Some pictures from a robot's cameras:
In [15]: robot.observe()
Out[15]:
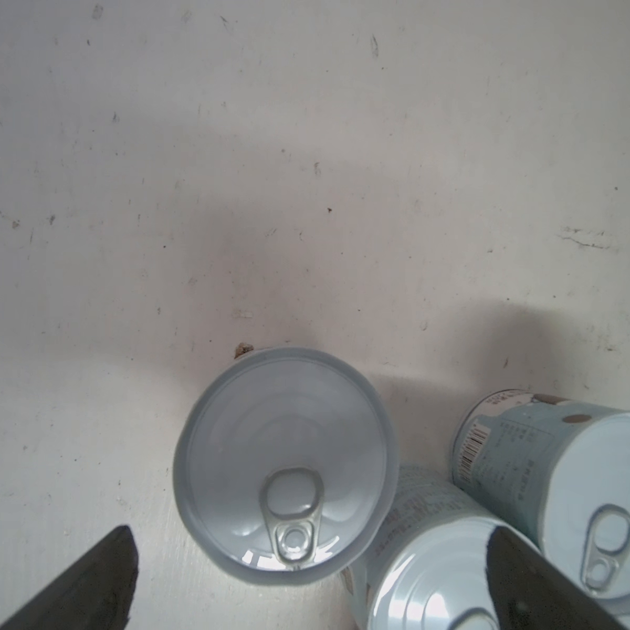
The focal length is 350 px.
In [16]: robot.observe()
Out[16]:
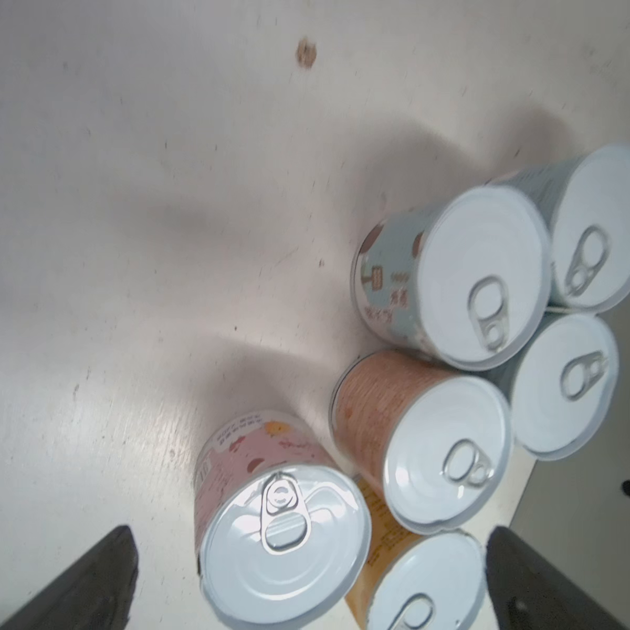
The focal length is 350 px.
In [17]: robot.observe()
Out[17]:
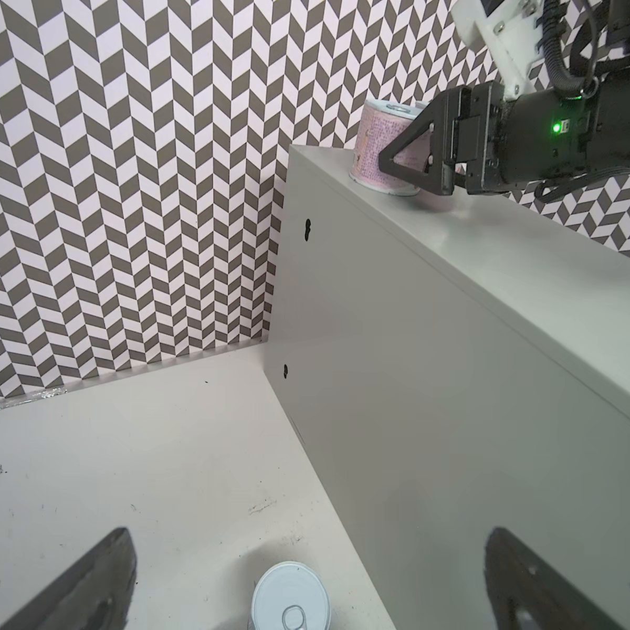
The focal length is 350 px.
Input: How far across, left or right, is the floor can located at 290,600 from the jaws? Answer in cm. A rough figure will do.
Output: left: 1
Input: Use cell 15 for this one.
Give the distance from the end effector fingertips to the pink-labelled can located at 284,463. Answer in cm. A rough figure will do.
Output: 3
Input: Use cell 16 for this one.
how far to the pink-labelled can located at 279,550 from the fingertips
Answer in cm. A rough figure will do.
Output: 5
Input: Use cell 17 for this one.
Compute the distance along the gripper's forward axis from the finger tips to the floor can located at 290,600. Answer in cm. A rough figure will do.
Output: 13
